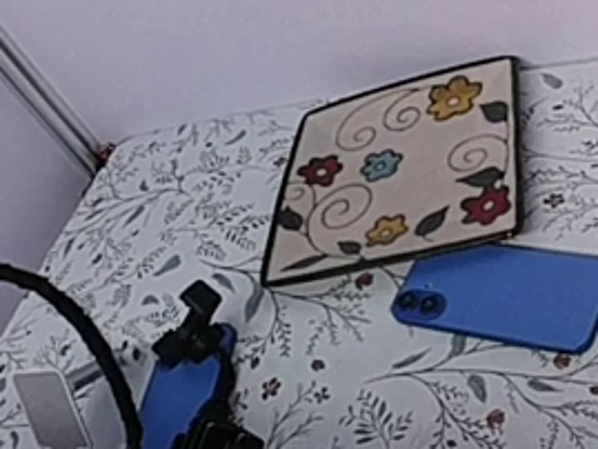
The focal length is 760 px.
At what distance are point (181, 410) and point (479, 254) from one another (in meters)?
0.25

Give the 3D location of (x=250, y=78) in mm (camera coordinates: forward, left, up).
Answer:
(781, 52, 151)

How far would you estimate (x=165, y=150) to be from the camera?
85.6 centimetres

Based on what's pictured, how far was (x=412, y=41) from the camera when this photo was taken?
665 mm

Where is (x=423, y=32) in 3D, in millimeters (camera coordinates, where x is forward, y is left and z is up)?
(653, -108, 171)

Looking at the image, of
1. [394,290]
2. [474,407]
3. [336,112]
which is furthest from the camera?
[336,112]

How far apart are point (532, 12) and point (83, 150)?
60.6cm

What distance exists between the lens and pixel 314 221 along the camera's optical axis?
619mm

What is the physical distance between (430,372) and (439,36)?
0.32 meters

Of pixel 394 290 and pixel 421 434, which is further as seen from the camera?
pixel 394 290

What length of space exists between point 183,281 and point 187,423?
16.2 cm

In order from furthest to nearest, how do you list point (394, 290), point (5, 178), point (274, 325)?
1. point (5, 178)
2. point (274, 325)
3. point (394, 290)

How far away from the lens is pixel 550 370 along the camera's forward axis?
1.410 ft

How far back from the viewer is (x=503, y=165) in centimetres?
54.6

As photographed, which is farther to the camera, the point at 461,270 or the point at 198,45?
the point at 198,45

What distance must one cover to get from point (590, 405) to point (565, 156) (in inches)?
8.32

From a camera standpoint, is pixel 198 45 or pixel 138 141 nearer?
pixel 198 45

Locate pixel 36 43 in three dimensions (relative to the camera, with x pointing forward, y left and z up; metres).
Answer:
(0.858, 0.315, 0.218)

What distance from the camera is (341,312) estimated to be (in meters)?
0.55

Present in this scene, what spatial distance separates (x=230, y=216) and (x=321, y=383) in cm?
23.6

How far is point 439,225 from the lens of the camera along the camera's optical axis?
1.788ft

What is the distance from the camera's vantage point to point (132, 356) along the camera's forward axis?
614 mm

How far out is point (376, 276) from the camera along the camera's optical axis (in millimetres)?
556
